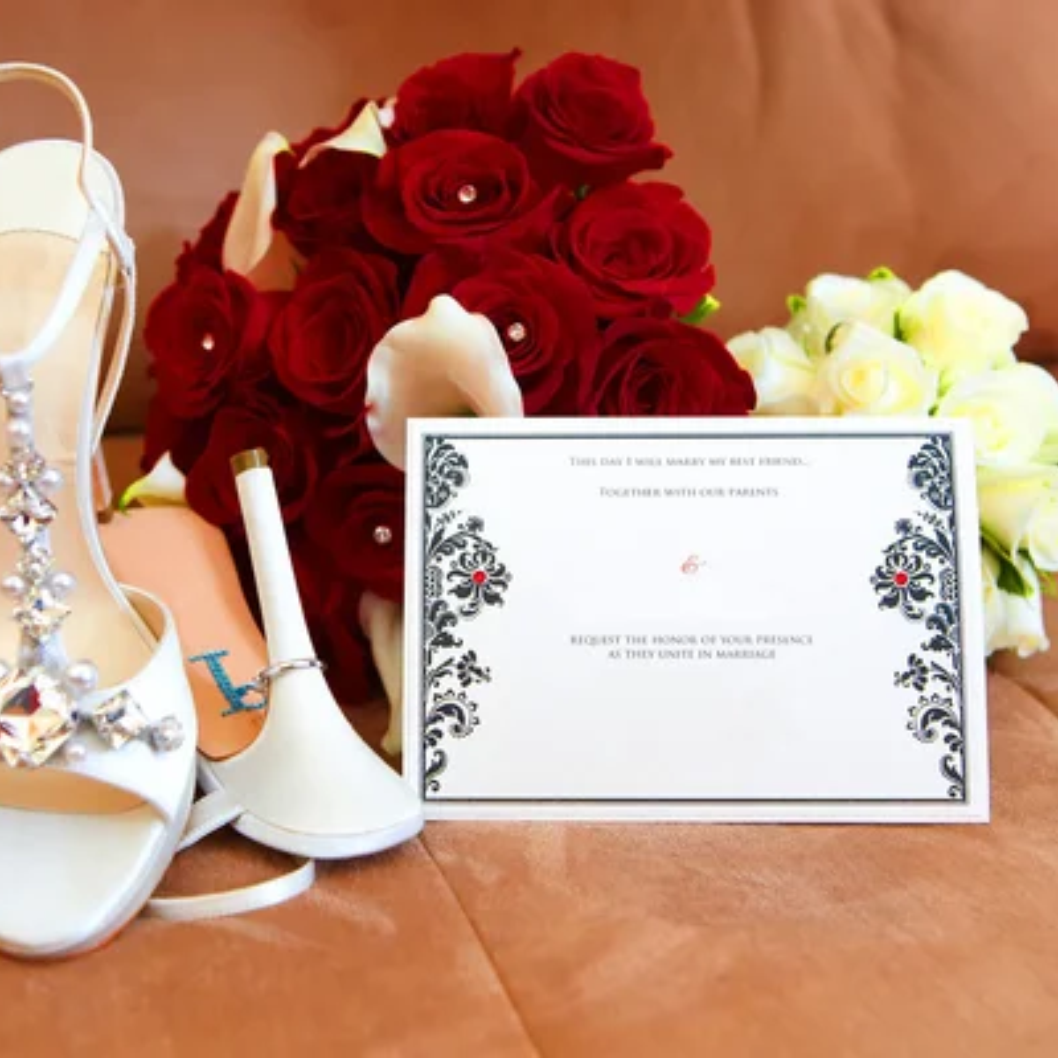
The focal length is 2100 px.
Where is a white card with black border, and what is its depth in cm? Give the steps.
Position in the image: (694, 620)
Endpoints: (408, 609), (979, 630)
Apparent span = √((979 − 408)² + (630 − 609)²) = 571 px
Actual span ≈ 17.4 cm
Distance from the camera = focal length × actual span / apparent span = 2100 × 17.4 / 571 = 64.0 cm
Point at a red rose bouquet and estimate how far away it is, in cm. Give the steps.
Position in the image: (429, 310)
Endpoints: (181, 485), (662, 146)
Apparent span = √((662 − 181)² + (485 − 146)²) = 588 px
Actual span ≈ 19.3 cm
Distance from the camera = focal length × actual span / apparent span = 2100 × 19.3 / 588 = 68.9 cm
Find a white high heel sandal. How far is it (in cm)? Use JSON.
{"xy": [35, 572], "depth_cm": 58.7}
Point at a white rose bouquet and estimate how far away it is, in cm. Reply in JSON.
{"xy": [950, 382], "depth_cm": 73.3}
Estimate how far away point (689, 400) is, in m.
0.666
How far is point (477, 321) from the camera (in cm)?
63.7
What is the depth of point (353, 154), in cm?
70.9
